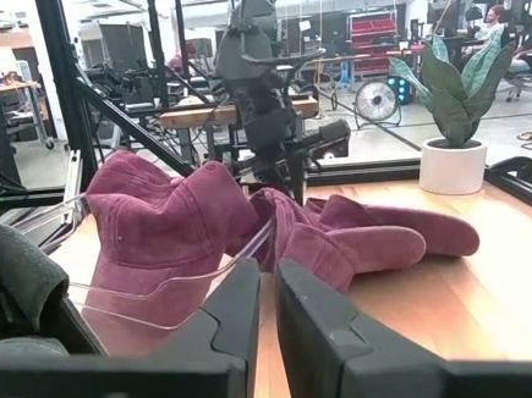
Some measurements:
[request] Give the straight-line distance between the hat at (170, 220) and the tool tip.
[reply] Something like 9 in.
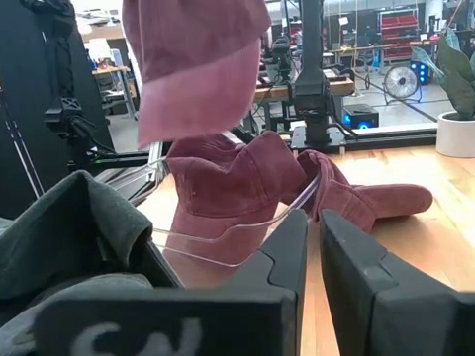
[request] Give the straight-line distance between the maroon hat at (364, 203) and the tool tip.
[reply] Something like 12 in.
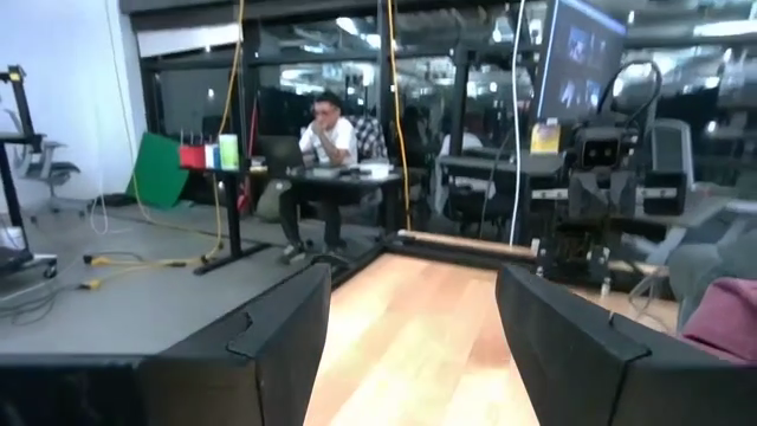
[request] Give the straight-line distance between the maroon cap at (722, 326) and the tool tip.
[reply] Something like 9 in.
